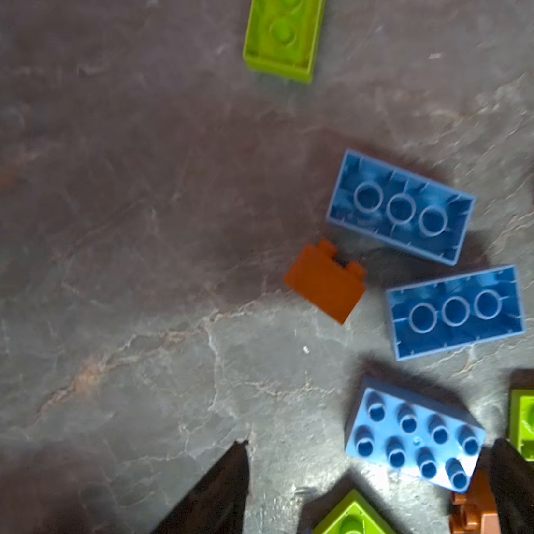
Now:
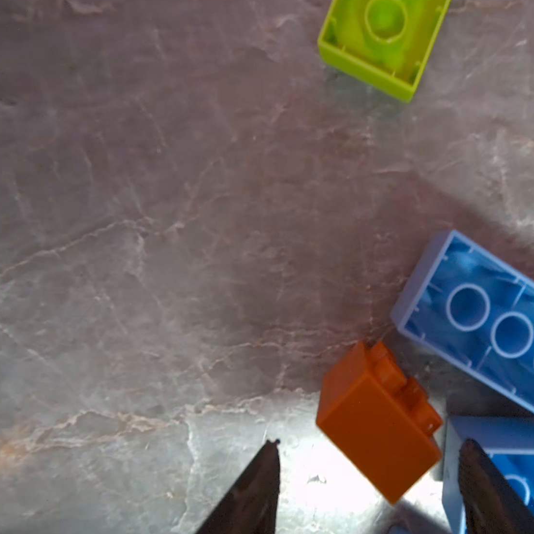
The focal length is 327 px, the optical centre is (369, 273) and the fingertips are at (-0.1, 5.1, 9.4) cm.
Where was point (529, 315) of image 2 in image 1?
[410, 196]
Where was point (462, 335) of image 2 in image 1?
[371, 217]
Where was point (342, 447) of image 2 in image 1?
[306, 295]
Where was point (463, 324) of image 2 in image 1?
[368, 208]
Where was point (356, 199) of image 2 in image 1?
[291, 153]
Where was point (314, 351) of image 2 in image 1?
[283, 261]
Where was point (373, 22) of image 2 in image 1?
[276, 37]
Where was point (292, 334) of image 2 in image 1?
[266, 253]
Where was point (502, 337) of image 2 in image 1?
[395, 211]
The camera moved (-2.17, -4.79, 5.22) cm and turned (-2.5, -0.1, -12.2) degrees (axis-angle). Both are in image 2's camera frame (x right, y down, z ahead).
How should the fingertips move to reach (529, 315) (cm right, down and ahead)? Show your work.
Same point in image 1: (410, 196)
Lens distortion: small, but non-square pixels can throw off triangulation
Depth ≈ 11.0 cm
Right of the camera = (x - centre x) · depth / focal length = (529 - 369) · 11.0 / 327 = 5.4 cm
Down from the camera = (y - centre y) · depth / focal length = (315 - 273) · 11.0 / 327 = 1.4 cm
From the fingertips = (right, down, depth) - fingertips = (5.4, 1.4, 11.0) - (-0.1, 5.1, 9.4) = (5.5, -3.7, 1.6) cm
Between the fingers? no
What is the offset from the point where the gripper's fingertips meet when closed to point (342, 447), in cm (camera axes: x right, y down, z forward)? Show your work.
Same point in image 1: (306, 295)
Lens distortion: small
With the camera's turn undone = (306, 295) rotated by (2.5, 0.1, 12.2) degrees = (305, 267)
Shift in y = 267 - 447 = -180 px
Pixels from centre = 267 - 273 = -6 px
Depth = (focal length · move down - pixels from centre · move ahead) / shift = (327 · (-4.79) - (-6) · 5.22) / (-180) = (-1566.33 - (-31.32)) / (-180) = -1535.01 / (-180) = 8.5 cm
Right of the camera ≈ -0.7 cm
Down from the camera ≈ 4.3 cm
From the fingertips = (right, down, depth) - fingertips = (-0.7, 4.3, 8.5) - (-0.1, 5.1, 9.4) = (-0.6, -0.8, -0.9) cm
Between the fingers? maybe
